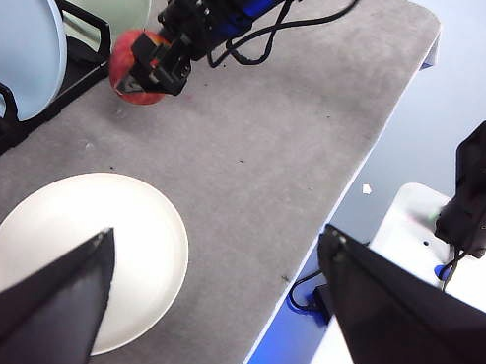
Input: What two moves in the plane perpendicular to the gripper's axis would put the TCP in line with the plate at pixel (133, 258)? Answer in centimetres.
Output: It's 9.2 centimetres left and 20.6 centimetres down.
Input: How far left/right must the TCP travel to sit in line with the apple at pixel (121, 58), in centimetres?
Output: I'd say 10.4 centimetres left.
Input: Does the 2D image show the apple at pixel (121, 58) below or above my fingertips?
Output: In the 2D image, the apple at pixel (121, 58) is above the fingertips.
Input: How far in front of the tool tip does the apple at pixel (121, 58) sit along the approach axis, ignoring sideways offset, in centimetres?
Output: Approx. 37.0 centimetres.
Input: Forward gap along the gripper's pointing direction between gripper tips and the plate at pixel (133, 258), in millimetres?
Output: 296 millimetres along the approach axis.
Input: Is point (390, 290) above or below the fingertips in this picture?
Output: In the picture, point (390, 290) is below the fingertips.
